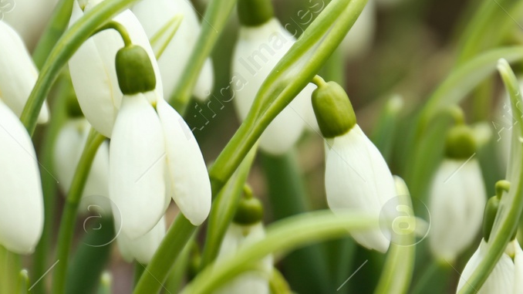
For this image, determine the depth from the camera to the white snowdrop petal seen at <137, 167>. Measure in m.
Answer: 0.134 m.
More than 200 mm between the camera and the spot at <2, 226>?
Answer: No.
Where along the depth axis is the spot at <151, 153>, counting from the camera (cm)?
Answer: 13.5 cm.
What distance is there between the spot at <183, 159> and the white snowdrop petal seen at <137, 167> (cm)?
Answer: 0.5 cm.
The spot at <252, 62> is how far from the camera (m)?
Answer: 0.167 m.
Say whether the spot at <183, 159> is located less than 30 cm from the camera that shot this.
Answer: Yes.
